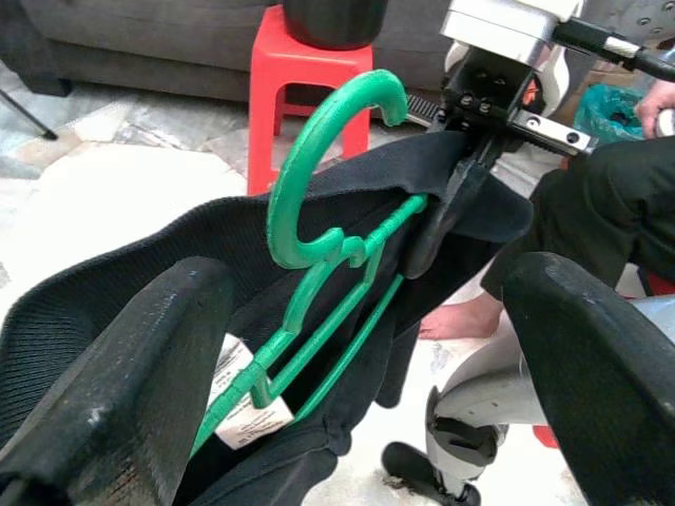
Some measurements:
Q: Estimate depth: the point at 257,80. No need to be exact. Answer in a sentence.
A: Seen from the camera, the point at 257,80 lies at a depth of 921 mm.
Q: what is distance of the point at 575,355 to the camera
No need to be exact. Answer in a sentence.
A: The point at 575,355 appears at a camera distance of 75 mm.
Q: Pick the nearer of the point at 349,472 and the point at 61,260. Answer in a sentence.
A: In the depth comparison of the point at 349,472 and the point at 61,260, the closer one is the point at 349,472.
